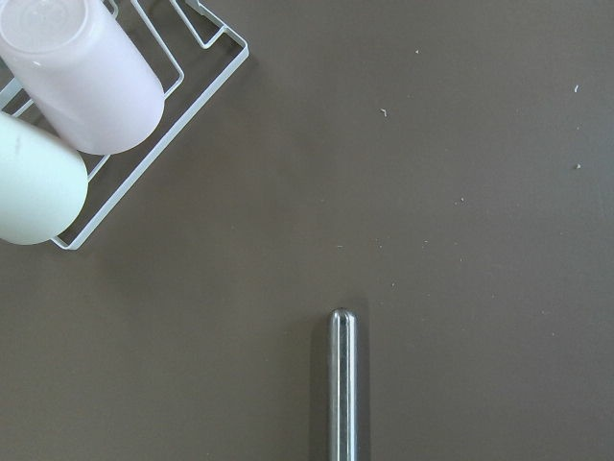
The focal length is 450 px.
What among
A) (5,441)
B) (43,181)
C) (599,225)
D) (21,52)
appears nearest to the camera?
(21,52)

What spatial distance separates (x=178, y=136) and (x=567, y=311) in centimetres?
36.5

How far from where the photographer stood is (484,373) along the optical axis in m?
0.37

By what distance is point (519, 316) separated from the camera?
38.0 centimetres

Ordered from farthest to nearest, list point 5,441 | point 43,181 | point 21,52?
point 5,441
point 43,181
point 21,52

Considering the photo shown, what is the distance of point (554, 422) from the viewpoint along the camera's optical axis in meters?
0.37

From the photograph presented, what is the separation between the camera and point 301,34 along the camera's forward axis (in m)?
0.40

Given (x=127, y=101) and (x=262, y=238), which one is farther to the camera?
(x=262, y=238)

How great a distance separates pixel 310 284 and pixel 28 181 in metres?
0.21

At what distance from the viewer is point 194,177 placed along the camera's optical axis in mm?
380

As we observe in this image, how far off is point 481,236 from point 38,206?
331 millimetres

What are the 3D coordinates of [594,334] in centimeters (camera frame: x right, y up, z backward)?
(24.5, -8.7, -38.0)

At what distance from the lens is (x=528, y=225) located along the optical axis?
0.39 metres

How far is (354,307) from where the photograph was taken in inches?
14.78

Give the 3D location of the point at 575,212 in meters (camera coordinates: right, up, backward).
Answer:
(0.234, 0.018, -0.389)

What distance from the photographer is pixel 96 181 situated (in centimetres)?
37.5

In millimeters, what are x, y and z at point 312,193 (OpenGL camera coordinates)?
(4, 34, -382)

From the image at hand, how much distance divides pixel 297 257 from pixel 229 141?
11.6 cm

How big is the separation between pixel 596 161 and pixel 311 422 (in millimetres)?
335

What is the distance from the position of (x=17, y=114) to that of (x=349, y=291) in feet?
1.04

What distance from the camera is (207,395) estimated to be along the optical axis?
1.196 feet

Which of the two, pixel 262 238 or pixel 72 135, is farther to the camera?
pixel 262 238

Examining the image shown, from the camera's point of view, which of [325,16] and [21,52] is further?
[325,16]
